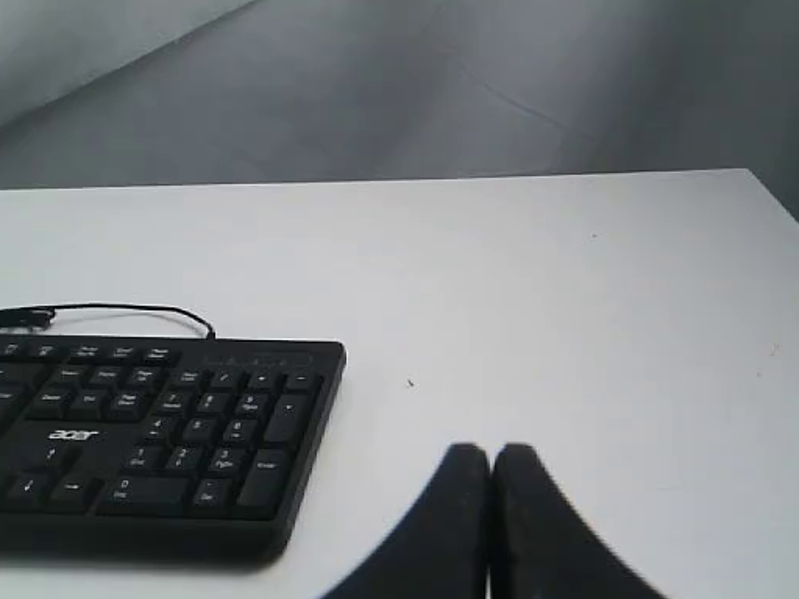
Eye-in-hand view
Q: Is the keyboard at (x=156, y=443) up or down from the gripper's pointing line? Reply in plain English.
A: The gripper should go down.
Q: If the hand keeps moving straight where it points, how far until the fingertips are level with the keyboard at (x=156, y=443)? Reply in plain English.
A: Something like 216 millimetres.
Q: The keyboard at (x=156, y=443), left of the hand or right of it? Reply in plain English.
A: left
